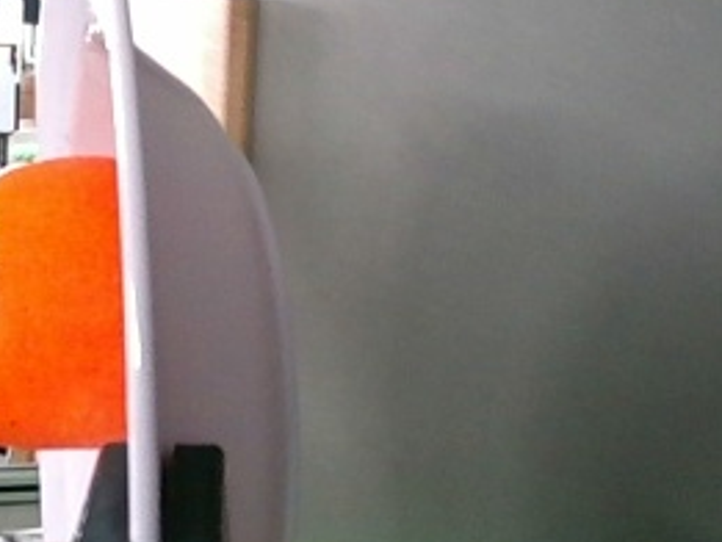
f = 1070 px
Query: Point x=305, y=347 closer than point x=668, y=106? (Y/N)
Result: N
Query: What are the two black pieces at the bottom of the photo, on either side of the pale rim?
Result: They are the fingers of the gripper.
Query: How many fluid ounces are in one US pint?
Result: 16 fluid ounces
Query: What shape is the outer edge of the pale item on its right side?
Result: It is a smooth, curved arc.
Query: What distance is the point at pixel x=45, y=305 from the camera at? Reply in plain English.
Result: The camera sees the point at pixel x=45, y=305 at a depth of 20.7 centimeters.
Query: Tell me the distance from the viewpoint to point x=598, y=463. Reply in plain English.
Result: Point x=598, y=463 appears at a camera distance of 30.2 centimeters.
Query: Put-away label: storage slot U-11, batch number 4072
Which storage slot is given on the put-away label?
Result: Slot U-11
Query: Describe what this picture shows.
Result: A close-up view shows black gripper fingers holding the rim of a pale dish, with a bright orange object on the left and a plain grey surface on the right.
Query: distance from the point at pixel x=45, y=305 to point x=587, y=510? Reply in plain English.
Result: From the point at pixel x=45, y=305 to point x=587, y=510 it is 16.7 centimeters.
